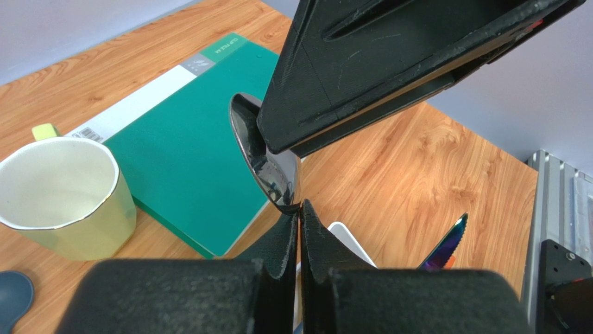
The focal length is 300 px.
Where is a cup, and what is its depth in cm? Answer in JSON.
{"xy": [66, 203], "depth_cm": 28.8}
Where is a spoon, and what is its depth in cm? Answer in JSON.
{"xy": [17, 290], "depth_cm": 26.4}
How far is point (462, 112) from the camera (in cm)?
61.0
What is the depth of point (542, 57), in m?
0.493
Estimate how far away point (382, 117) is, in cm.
12.8
